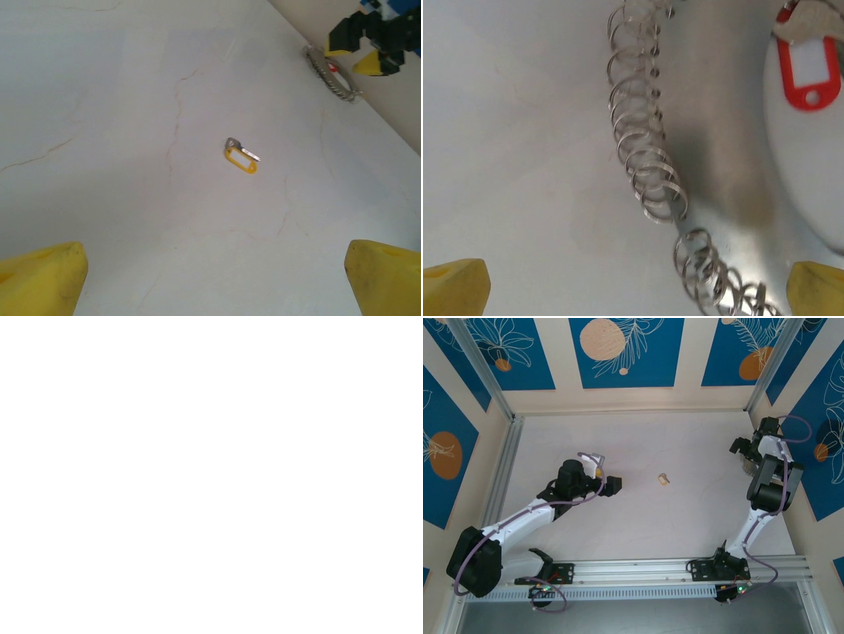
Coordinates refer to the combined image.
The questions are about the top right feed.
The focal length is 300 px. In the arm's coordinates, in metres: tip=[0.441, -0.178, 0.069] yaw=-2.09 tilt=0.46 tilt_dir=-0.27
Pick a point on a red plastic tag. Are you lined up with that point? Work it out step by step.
Red plastic tag: pixel (808, 59)
Going straight down, the gripper lands at: (650, 233)
Error right in the picture ≈ 0.069 m
Error up in the picture ≈ 0.080 m
Picture right, in the arm's axes = (cos(yaw), sin(yaw)) = (cos(-2.09), sin(-2.09)) = (-0.496, -0.868)
Picture up, in the arm's axes = (-sin(yaw), cos(yaw)) = (0.868, -0.496)
Move = error right * picture right + error up * picture up = 0.069 * (-0.496, -0.868) + 0.080 * (0.868, -0.496) = (0.035, -0.100) m
Target = tip + move = (0.441, -0.178) + (0.035, -0.100) = (0.476, -0.278) m
Distance to move = sqrt(0.035^2 + (-0.100)^2) = 0.106 m
Lined up (within 0.02 m)? 0.106 >= 0.02, so no
